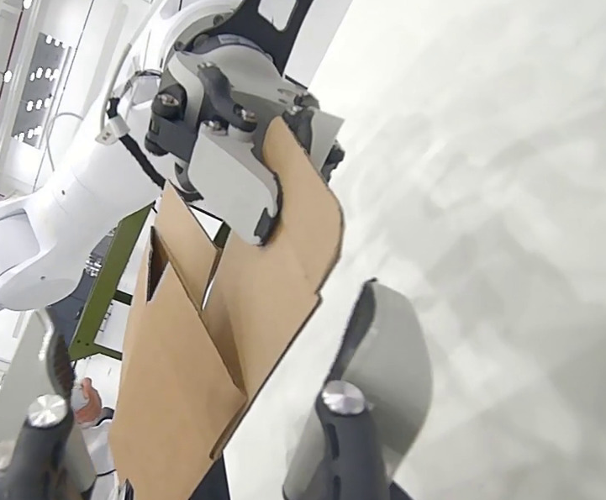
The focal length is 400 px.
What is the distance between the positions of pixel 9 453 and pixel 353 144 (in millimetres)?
444

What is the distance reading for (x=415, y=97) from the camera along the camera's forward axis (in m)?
0.398

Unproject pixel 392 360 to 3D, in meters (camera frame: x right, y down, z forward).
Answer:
(0.019, 0.024, 0.091)

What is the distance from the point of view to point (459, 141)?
32.7 cm

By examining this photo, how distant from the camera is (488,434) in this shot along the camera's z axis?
0.706 feet

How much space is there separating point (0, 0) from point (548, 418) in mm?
7752

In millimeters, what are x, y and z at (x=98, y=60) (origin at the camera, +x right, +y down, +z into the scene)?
(-3154, -2993, 5976)

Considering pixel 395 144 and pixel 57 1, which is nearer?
pixel 395 144

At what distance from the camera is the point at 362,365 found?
0.297 ft

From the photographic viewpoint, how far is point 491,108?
31.2cm

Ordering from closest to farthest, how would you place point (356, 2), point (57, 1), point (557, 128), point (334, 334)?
point (557, 128), point (334, 334), point (356, 2), point (57, 1)

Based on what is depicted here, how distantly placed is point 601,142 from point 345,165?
0.252 metres

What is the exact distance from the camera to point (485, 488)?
20.3 cm

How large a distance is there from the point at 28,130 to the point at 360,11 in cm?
739.4

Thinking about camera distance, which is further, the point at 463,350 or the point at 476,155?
the point at 476,155

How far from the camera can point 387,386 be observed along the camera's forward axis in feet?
0.290

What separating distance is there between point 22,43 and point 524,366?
311.61 inches

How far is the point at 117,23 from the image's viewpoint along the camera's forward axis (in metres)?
5.863

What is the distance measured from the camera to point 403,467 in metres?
0.246

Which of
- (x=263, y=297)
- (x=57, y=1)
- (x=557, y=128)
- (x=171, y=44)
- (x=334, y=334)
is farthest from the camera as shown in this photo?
(x=57, y=1)

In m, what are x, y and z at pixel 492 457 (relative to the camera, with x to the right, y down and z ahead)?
(0.095, 0.104, 0.208)

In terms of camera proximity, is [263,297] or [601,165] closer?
[263,297]

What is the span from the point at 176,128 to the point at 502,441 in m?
0.213
